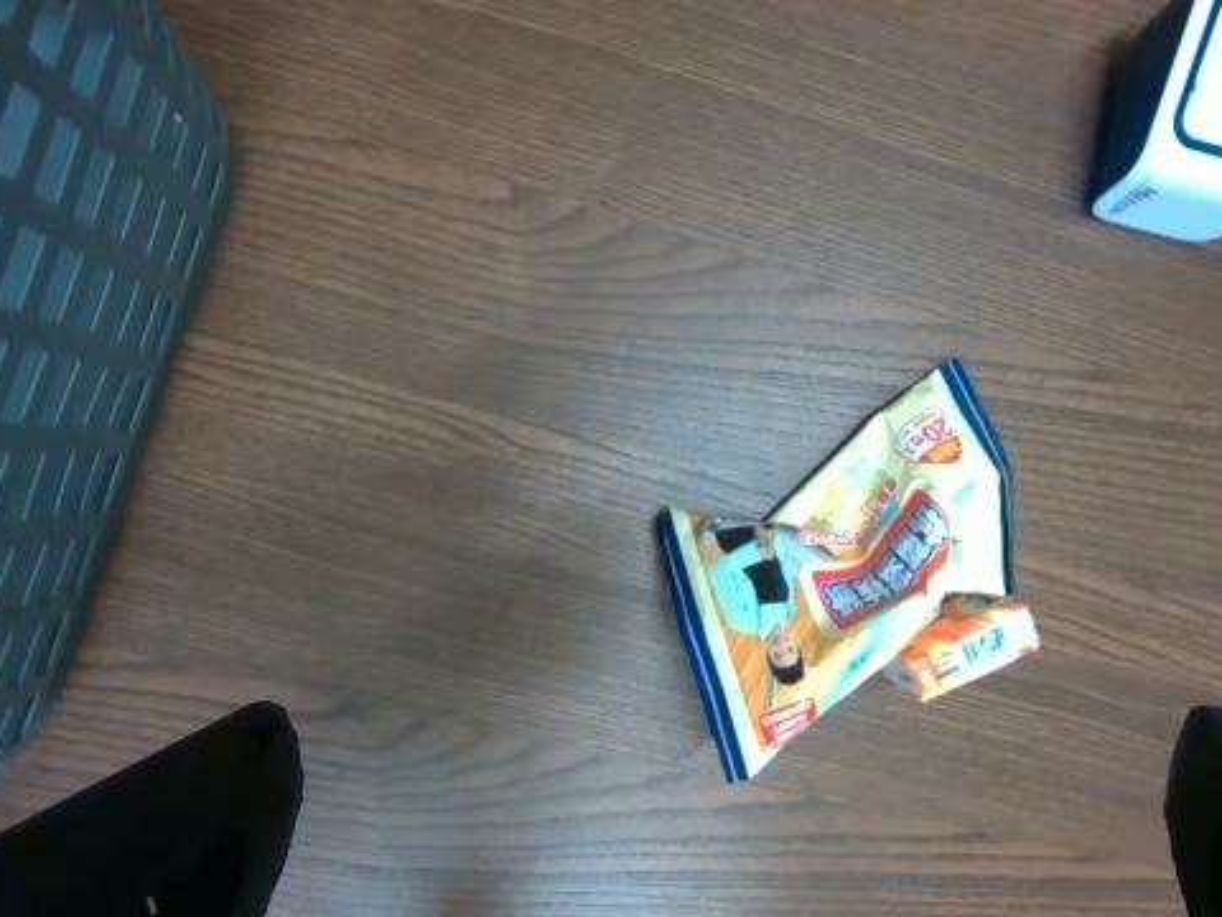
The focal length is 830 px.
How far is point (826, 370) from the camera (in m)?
0.473
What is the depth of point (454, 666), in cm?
43.3
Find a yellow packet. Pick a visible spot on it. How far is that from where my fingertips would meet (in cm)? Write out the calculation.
Where the fingertips would meet: pixel (714, 753), depth ≈ 9.5 cm
Yellow packet: pixel (810, 587), depth ≈ 42.0 cm
Forward = object depth - fingertip depth = 42.0 - 9.5 = 32.5 cm
Right of the fingertips ≈ 4.6 cm
Down from the fingertips ≈ 3.0 cm
Distance = sqrt(forward^2 + right^2 + down^2) = sqrt(32.5^2 + 4.6^2 + 3.0^2) = 33.0 cm
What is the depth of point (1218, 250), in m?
0.519
